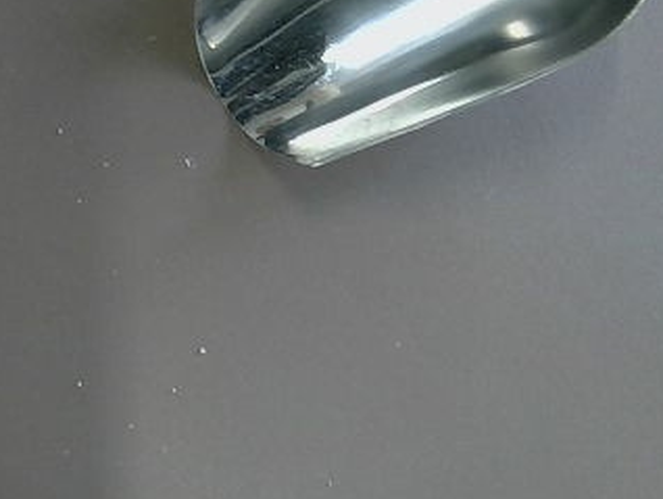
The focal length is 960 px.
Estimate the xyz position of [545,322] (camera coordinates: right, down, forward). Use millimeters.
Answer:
(70, 24, 331)

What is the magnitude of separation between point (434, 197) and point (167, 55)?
0.328ft

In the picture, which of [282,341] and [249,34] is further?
[282,341]

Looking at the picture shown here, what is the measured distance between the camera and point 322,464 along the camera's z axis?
327 mm

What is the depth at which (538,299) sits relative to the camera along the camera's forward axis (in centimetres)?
33.0

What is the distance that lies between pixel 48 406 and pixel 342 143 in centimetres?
13.0

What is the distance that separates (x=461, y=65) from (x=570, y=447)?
0.133m

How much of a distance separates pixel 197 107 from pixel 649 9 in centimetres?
15.2

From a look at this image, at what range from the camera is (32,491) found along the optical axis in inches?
12.53

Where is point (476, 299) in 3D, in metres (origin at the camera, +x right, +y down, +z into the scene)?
(0.047, 0.016, 0.328)

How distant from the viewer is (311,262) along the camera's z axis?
32.1 cm

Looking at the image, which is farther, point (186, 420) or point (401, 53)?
point (186, 420)

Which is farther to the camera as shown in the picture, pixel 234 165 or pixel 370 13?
pixel 234 165

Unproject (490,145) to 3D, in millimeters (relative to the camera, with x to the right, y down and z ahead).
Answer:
(52, -35, 325)

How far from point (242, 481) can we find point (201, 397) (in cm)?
3.1

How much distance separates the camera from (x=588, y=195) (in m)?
0.329

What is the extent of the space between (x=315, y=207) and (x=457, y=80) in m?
0.062

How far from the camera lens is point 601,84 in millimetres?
327

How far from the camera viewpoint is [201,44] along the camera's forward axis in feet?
0.997

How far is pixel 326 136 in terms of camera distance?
30.3 centimetres

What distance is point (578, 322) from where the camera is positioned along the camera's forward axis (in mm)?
332
